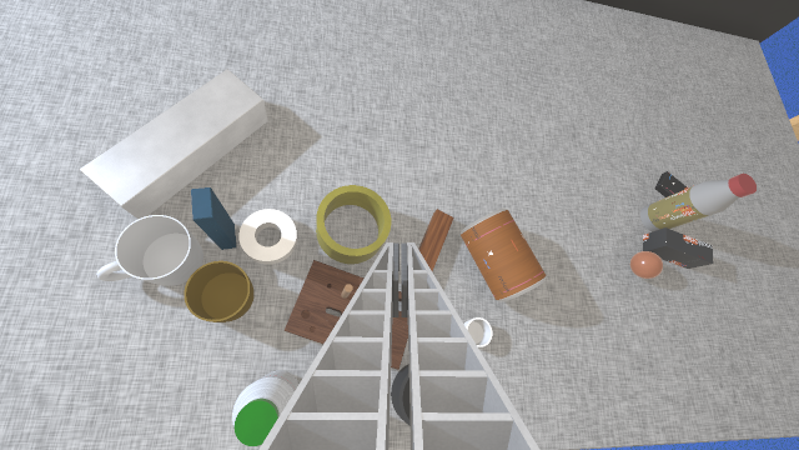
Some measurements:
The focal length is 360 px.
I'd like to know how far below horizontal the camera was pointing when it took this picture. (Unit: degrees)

68

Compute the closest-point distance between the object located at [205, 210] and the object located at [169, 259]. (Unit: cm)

1.9

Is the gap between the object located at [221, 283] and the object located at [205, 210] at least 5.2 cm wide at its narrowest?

Nope.

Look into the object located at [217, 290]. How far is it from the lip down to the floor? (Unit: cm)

4.8

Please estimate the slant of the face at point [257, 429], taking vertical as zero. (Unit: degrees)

90

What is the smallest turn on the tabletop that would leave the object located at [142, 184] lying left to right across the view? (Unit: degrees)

51

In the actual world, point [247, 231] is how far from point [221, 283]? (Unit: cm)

6.9

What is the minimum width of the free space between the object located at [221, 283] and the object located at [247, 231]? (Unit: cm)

2.0

